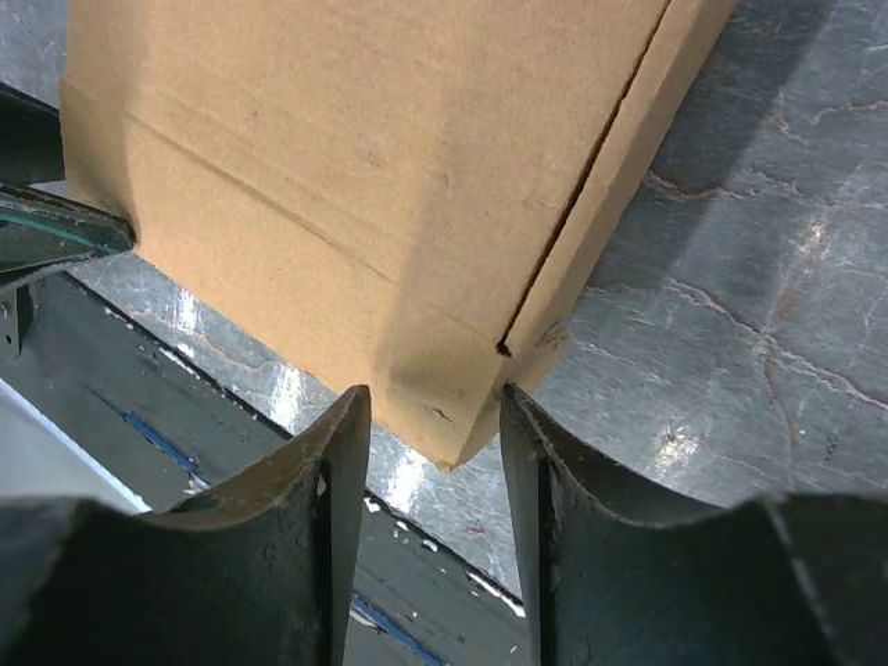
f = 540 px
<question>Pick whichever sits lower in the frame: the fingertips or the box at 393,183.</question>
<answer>The fingertips</answer>
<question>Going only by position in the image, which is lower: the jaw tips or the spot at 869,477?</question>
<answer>The spot at 869,477</answer>
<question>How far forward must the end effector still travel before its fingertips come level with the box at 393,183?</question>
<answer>About 3.0 centimetres</answer>
